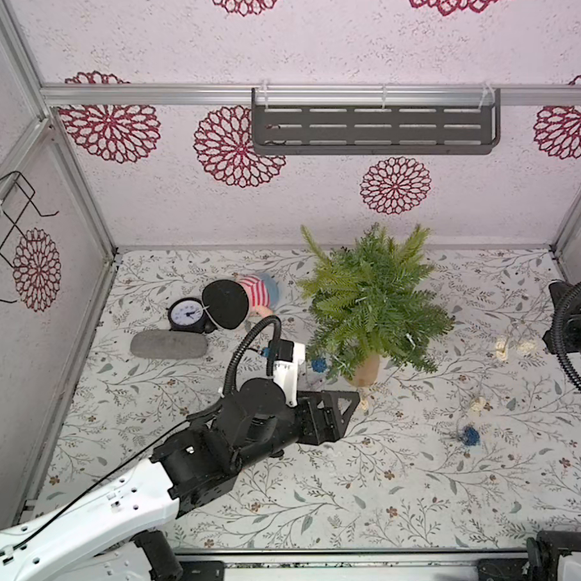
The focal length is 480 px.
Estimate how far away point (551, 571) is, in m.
0.667
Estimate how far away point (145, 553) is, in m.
0.648
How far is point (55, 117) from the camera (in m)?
0.978
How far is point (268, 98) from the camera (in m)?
0.944
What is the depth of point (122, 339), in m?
1.063
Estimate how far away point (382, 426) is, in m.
0.932
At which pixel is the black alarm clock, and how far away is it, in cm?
(184, 314), 107.2 cm
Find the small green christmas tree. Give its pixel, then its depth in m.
(371, 303), 0.749 m
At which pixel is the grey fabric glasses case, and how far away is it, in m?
(155, 344), 1.018 m
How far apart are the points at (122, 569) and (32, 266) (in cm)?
62.8
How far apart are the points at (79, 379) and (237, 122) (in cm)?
63.6
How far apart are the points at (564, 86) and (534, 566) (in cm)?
86.9
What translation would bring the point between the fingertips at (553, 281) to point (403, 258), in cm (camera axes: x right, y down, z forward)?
-19.0, -4.1, 11.9
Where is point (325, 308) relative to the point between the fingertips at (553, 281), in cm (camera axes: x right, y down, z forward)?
-31.9, 4.0, 7.9
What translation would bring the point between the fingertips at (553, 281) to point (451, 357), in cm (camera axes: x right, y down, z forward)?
-3.7, 15.6, 36.7
